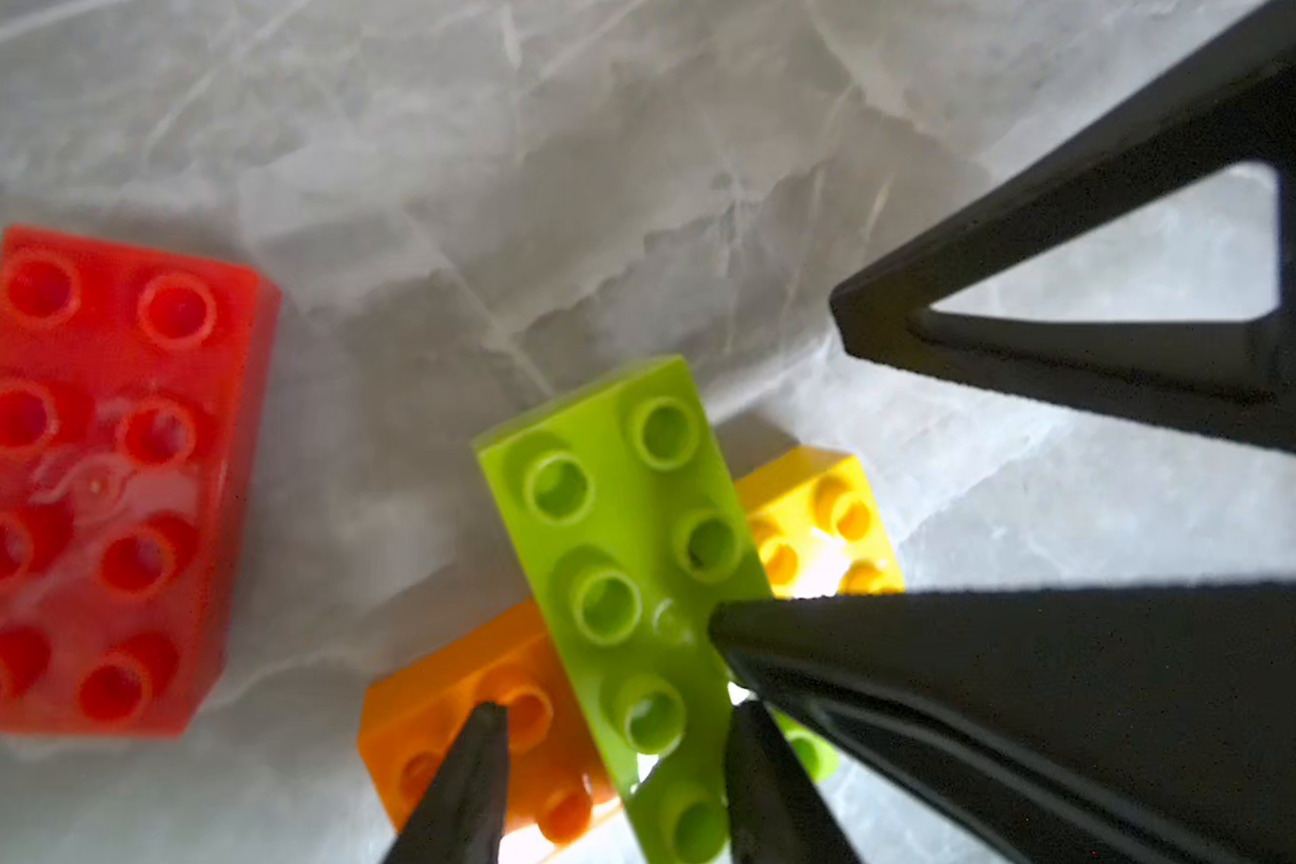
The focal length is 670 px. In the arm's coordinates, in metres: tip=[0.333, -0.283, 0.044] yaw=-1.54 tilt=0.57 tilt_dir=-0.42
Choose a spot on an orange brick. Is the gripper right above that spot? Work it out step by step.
Orange brick: at (404, 730)
Spot straight below the gripper: (614, 746)
Error right in the image ≈ -0.029 m
Error up in the image ≈ -0.002 m
Image right, in the arm's axes = (cos(yaw), sin(yaw)) = (cos(-1.54), sin(-1.54)) = (0.031, -1.000)
Image up, in the arm's axes = (-sin(yaw), cos(yaw)) = (1.000, 0.031)
Move = error right × image right + error up × image up = -0.029 × (0.031, -1.000) + (-0.002) × (1.000, 0.031) = (-0.003, 0.029) m
New position = tip + move = (0.333, -0.283) + (-0.003, 0.029) = (0.330, -0.254) m
Length of the move = √((-0.003)² + 0.029²) = 0.029 m
Lined up (within 0.02 m)? 0.029 ≥ 0.02, so no
